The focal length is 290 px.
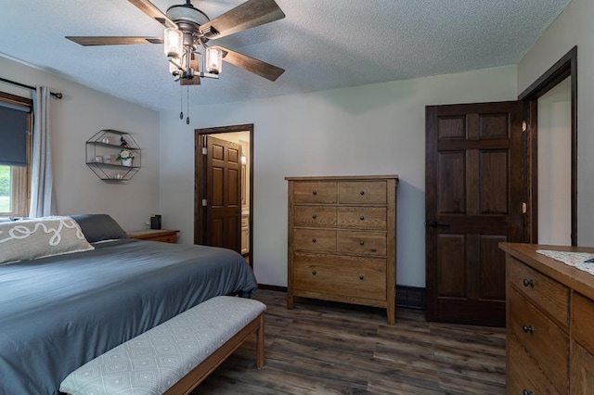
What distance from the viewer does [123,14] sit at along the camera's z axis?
6.48 ft

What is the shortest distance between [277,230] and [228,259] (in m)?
1.41

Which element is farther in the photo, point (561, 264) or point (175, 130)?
point (175, 130)

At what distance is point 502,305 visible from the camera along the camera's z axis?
2.56m

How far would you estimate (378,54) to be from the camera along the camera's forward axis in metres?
2.55

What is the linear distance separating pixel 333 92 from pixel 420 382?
9.46ft

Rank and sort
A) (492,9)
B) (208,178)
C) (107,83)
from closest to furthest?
1. (492,9)
2. (107,83)
3. (208,178)

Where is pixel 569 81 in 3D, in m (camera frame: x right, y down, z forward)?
(2.42, -1.04, 2.58)

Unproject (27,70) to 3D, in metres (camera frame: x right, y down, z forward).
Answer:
(-2.61, -1.23, 2.80)

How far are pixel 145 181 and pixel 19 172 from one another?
138cm

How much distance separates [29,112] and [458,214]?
4.24m

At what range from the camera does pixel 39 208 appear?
2797mm

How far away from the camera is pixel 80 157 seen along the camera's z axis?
3277 millimetres

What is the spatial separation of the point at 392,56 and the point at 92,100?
3340mm

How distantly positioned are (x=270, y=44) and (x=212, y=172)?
232 centimetres

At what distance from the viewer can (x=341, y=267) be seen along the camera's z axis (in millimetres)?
2844

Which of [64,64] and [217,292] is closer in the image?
[217,292]

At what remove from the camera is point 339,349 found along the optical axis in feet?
7.22

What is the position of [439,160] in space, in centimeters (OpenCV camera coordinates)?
(135, -35, 273)

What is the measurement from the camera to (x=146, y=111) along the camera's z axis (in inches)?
161

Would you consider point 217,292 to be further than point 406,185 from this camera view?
No

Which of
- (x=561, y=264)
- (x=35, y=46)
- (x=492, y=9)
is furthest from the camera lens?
(x=35, y=46)

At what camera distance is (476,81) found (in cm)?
290
